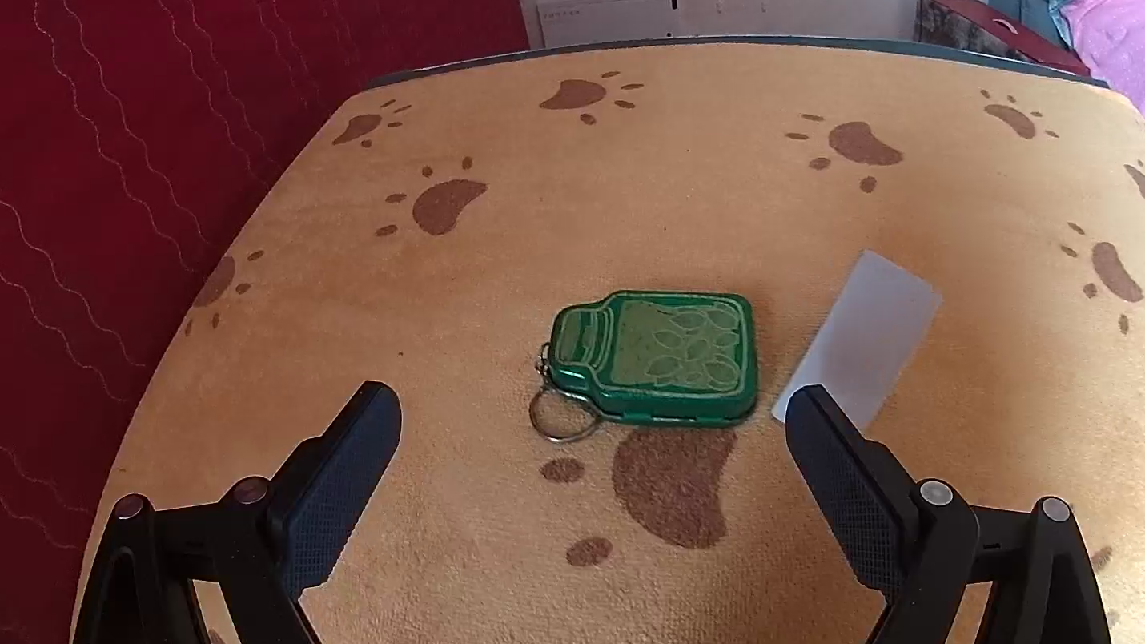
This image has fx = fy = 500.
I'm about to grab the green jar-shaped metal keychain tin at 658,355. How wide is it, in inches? Just about 1.7 inches.
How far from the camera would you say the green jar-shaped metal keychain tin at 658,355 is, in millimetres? About 142 millimetres from the camera.
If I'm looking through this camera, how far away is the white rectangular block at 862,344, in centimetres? Estimated at 12.7 centimetres.
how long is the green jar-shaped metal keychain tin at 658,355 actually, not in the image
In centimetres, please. That's around 6.5 centimetres.
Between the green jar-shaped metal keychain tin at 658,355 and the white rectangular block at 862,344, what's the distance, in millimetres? Approximately 62 millimetres.
